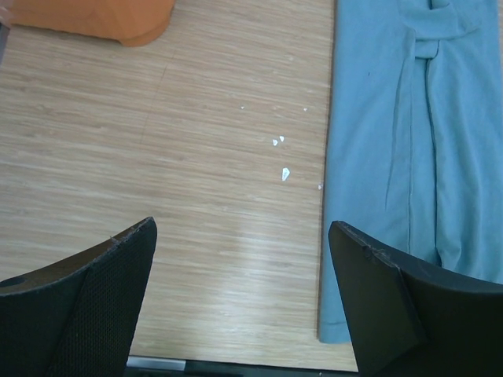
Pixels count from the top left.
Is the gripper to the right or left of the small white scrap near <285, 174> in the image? left
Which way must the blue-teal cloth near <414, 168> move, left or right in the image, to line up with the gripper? left
